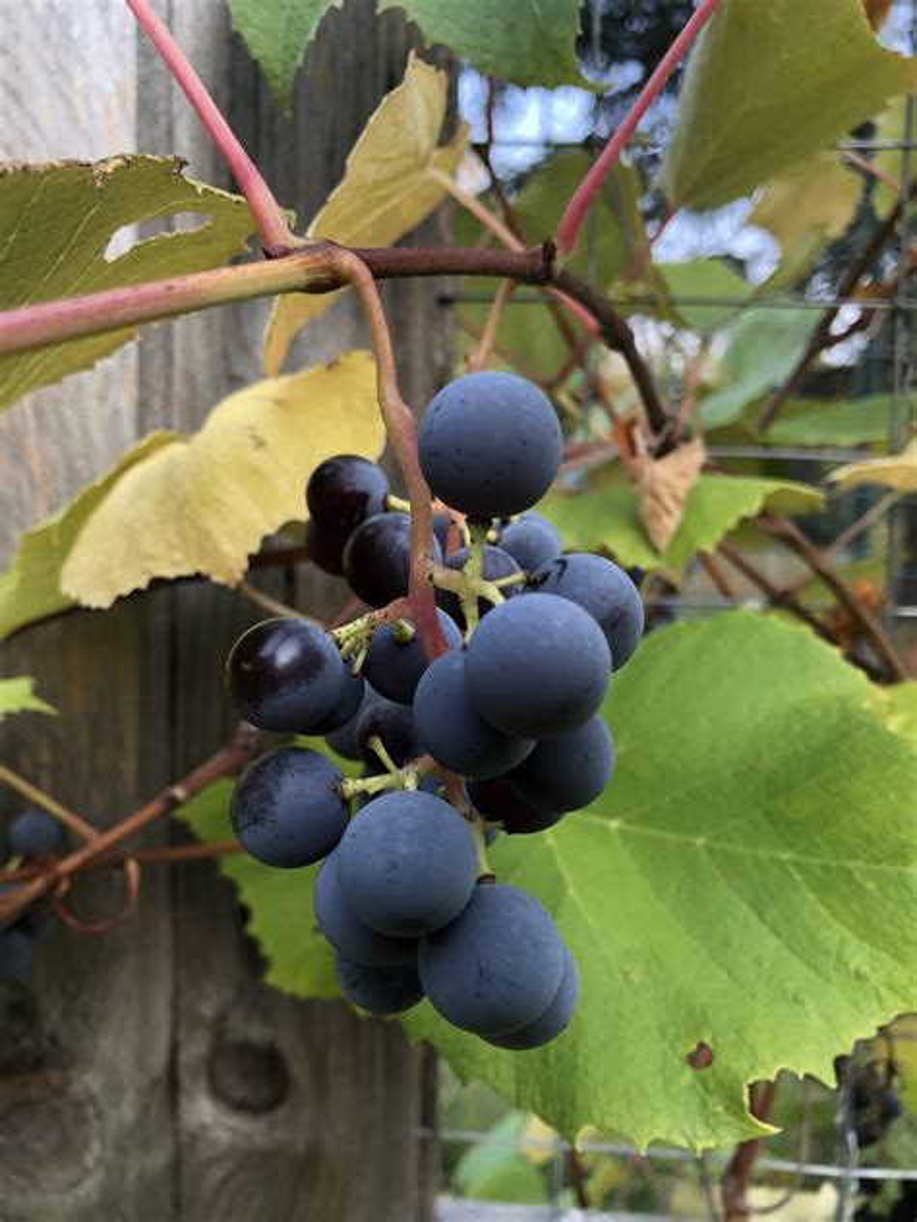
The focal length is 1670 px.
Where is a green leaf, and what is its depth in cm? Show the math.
Location: (695, 524)
Opposite edges: (560, 530), (821, 497)
Size in pixels = sqrt((821 - 560)^2 + (530 - 497)^2) = 263 px
Actual size: about 4.8 cm
Depth = focal length * actual size / size in pixels = 1670 * 4.8 / 263 = 30.5 cm
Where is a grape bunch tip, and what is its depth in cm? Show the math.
Location: (442, 722)
Opposite edges: (418, 1000), (471, 374)
Size in pixels = sqrt((471 - 418)^2 + (1000 - 374)^2) = 628 px
Actual size: about 7.4 cm
Depth = focal length * actual size / size in pixels = 1670 * 7.4 / 628 = 19.7 cm
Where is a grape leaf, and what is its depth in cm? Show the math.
Location: (380, 188)
Opposite edges: (267, 370), (445, 76)
Size in pixels = sqrt((445 - 267)^2 + (370 - 76)^2) = 344 px
Actual size: about 5.3 cm
Depth = focal length * actual size / size in pixels = 1670 * 5.3 / 344 = 25.7 cm
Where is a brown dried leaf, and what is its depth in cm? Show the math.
Location: (668, 490)
Opposite edges: (649, 538), (695, 437)
Size in pixels = sqrt((695 - 649)^2 + (538 - 437)^2) = 111 px
Actual size: about 2.0 cm
Depth = focal length * actual size / size in pixels = 1670 * 2.0 / 111 = 30.1 cm
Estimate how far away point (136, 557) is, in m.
0.270
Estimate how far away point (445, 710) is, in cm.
18.6
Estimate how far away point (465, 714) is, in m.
0.186
